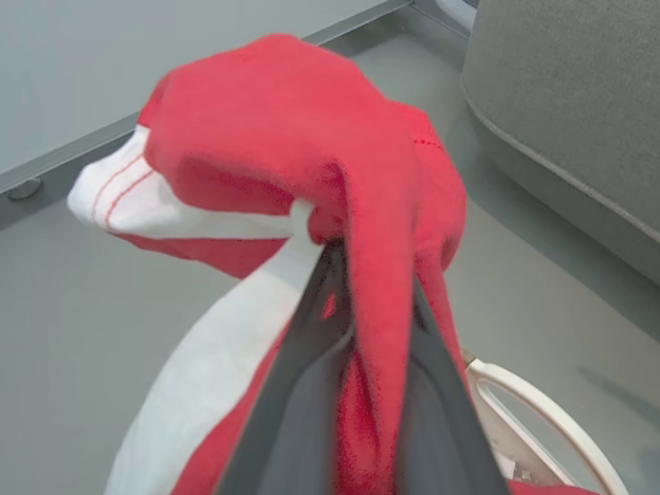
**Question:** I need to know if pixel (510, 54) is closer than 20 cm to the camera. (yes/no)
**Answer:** No.

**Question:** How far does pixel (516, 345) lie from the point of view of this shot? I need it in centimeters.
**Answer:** 47.6 cm.

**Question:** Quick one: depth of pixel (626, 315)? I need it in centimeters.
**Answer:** 49.2 cm.

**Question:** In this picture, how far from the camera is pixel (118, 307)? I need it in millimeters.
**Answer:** 503 mm.

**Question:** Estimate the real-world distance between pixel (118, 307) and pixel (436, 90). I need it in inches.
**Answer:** 18.7 in.

